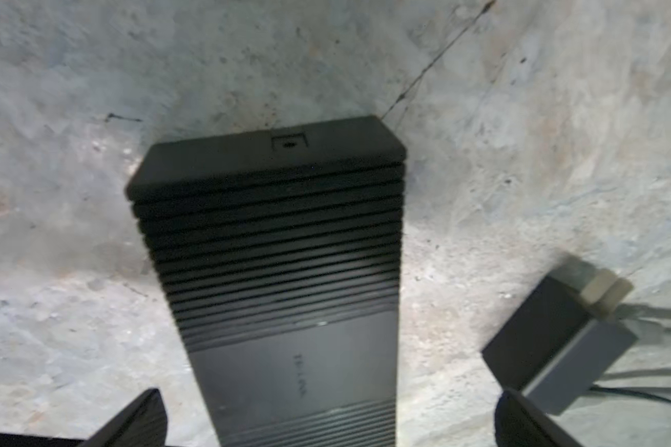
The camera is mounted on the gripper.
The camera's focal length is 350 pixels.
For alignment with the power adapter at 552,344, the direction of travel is right.
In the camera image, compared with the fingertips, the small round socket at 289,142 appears higher.
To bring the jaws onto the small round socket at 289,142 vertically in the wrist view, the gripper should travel 2.4 inches up.
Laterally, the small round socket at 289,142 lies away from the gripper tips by 0.4 inches left.
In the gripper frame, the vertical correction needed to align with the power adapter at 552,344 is 0.9 inches down.
